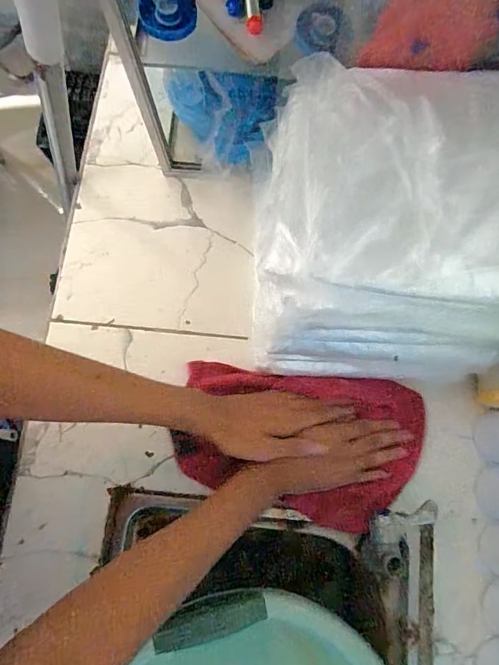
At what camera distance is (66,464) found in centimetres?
47.4

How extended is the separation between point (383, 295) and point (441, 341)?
9.9cm

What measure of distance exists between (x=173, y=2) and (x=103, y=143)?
22.2cm

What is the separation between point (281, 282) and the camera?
12.81 inches

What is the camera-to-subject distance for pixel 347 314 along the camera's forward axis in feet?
1.058

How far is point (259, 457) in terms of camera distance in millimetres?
411

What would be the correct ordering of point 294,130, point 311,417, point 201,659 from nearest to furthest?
point 294,130
point 311,417
point 201,659

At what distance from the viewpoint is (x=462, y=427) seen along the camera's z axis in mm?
467

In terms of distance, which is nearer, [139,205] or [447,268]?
[447,268]

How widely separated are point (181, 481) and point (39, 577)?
18.5cm

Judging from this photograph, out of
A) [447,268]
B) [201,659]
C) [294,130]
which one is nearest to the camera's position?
[447,268]

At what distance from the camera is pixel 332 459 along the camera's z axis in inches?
17.49

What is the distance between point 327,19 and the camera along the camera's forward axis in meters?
0.379

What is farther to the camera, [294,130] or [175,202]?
[175,202]

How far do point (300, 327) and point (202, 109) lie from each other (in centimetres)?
31.8

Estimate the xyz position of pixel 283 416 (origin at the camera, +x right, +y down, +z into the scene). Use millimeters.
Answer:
(39, 92, 434)

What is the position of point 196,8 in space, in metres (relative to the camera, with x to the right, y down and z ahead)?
(-0.050, -0.313, 0.394)

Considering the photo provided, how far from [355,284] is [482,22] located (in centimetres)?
23.4

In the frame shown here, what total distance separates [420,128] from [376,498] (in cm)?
37.5

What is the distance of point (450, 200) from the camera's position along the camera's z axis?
30.4 centimetres

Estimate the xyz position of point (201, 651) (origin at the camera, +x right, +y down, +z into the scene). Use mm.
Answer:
(-62, 432, 545)

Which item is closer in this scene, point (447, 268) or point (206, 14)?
point (447, 268)

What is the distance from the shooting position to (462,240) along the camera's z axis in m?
0.294
